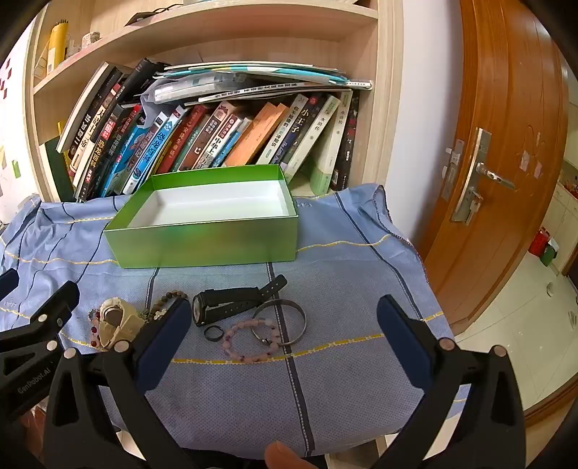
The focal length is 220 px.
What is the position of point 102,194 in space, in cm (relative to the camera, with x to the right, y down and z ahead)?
(-43.8, -9.8, 39.0)

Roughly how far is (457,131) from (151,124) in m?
0.602

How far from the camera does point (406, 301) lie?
0.804 ft

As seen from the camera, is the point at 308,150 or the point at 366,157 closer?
the point at 366,157

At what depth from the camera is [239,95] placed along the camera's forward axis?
12.35 inches

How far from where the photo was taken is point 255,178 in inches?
17.43

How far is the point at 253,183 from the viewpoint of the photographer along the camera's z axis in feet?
1.467

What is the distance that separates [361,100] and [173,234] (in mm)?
406

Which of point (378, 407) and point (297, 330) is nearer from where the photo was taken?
point (378, 407)

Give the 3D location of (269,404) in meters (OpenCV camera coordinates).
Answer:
(-0.015, 0.152, 0.156)

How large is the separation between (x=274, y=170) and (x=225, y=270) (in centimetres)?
23.8

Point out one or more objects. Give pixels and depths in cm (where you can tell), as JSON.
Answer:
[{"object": "brown bead bracelet", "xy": [168, 296]}, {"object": "open green box", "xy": [206, 249], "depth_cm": 27.9}, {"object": "pink bead bracelet", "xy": [249, 345]}, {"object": "black watch", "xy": [231, 303], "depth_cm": 23.0}, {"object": "silver bangle", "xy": [285, 321]}, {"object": "black ring", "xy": [214, 332]}]

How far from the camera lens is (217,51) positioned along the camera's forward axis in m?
0.403

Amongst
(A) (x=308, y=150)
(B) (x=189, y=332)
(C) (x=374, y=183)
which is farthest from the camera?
(A) (x=308, y=150)

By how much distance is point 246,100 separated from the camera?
1.228 ft

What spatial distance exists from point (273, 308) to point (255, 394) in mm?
106

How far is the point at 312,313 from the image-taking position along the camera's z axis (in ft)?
0.798

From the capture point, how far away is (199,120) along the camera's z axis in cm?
36.2
